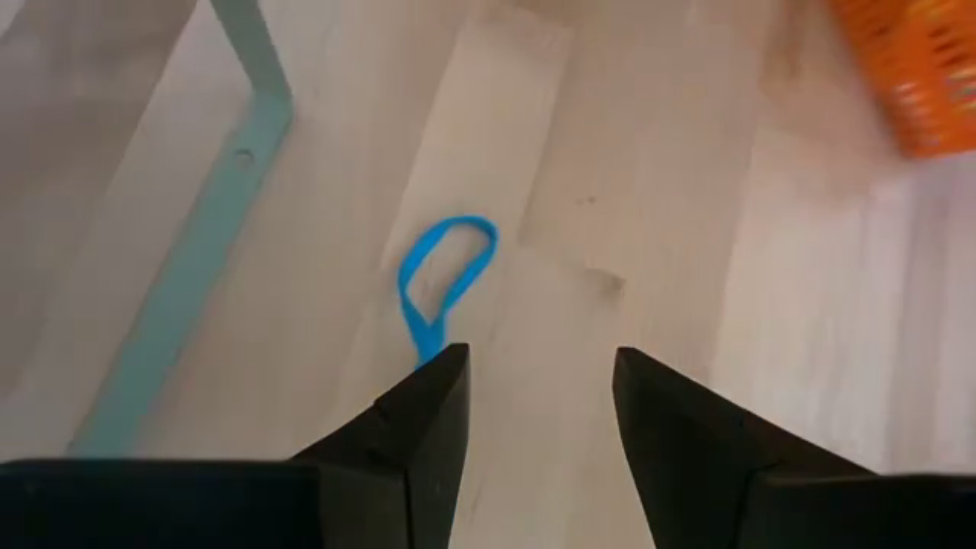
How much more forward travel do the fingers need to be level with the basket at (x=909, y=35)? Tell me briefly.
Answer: Something like 162 mm.
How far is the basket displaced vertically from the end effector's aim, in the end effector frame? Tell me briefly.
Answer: A correction of 86 mm up.
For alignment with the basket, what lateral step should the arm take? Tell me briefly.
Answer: Roughly 187 mm to the right for the basket.
